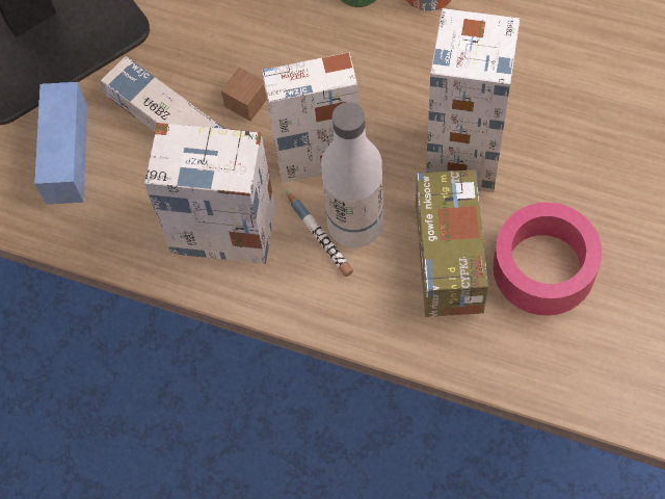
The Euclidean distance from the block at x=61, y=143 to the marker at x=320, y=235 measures 0.30 m.
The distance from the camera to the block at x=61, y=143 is 1.43 m.
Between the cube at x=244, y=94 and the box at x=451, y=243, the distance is 0.30 m.
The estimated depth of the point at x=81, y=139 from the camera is 1.46 m.
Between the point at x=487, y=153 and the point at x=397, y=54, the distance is 0.22 m.
